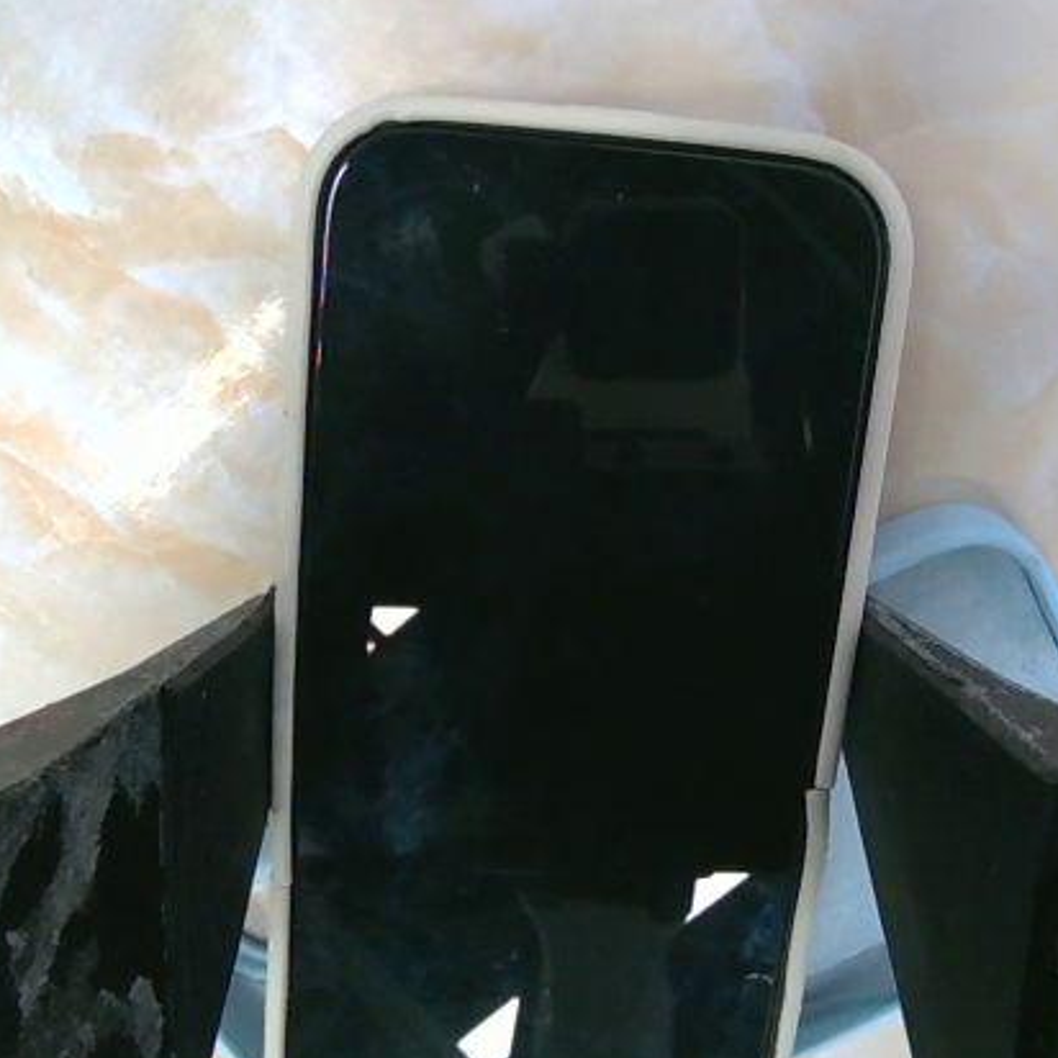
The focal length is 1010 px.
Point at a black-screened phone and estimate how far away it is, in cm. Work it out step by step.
Pixel: (591, 502)
Endpoints: (284, 585), (856, 637)
Size in pixels = sqrt((856 - 284)**2 + (637 - 585)**2) = 574 px
Physical size ~ 7.5 cm
Depth = focal length * physical size / size in pixels = 1010 * 7.5 / 574 = 13.2 cm
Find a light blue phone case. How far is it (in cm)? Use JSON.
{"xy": [977, 602], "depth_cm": 15.2}
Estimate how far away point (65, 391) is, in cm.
13.9
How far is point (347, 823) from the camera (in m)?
0.137
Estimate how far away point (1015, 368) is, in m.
0.142
